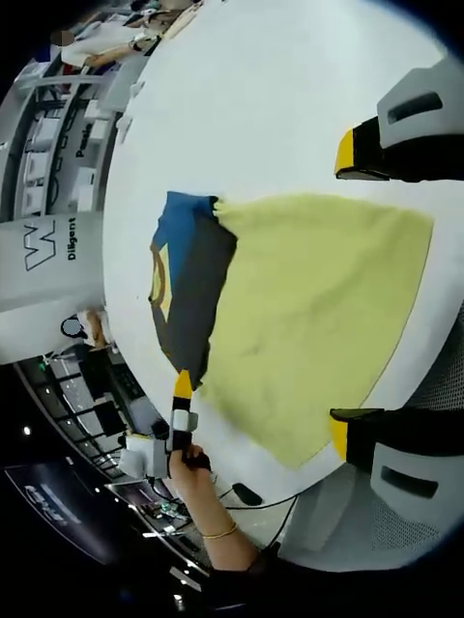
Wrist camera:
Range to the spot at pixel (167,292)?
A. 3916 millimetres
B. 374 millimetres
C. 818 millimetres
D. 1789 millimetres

B

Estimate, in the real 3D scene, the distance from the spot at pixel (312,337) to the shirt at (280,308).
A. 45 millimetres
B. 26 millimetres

A

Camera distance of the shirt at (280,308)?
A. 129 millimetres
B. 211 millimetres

B

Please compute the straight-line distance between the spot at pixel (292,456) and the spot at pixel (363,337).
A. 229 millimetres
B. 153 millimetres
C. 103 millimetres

A

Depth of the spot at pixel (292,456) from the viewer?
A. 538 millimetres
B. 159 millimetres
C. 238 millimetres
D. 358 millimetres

C

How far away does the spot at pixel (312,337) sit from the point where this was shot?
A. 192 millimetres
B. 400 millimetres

A

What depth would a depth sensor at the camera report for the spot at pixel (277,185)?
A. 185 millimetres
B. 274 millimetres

A

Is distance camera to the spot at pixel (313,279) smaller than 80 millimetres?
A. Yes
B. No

B

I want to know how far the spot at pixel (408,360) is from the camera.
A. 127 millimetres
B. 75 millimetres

A

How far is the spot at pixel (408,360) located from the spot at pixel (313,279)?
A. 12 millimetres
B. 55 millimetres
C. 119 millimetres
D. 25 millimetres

C

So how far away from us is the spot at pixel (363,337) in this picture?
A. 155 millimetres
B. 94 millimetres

A

